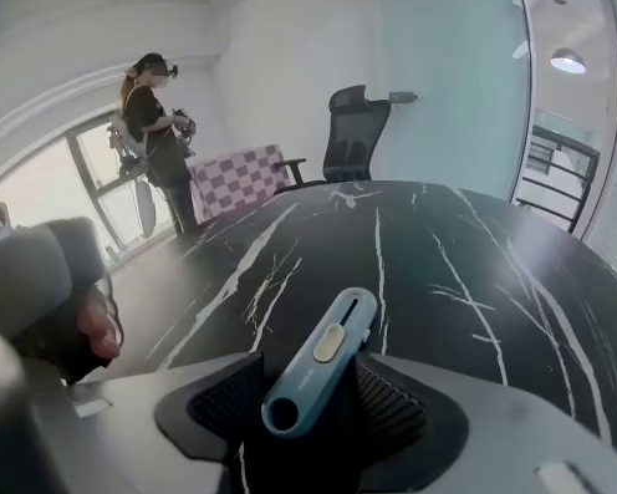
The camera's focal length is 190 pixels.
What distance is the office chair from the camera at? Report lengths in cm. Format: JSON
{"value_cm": 118.3}
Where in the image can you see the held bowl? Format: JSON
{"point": null}
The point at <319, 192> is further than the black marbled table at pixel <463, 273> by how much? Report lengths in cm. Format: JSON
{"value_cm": 23.0}
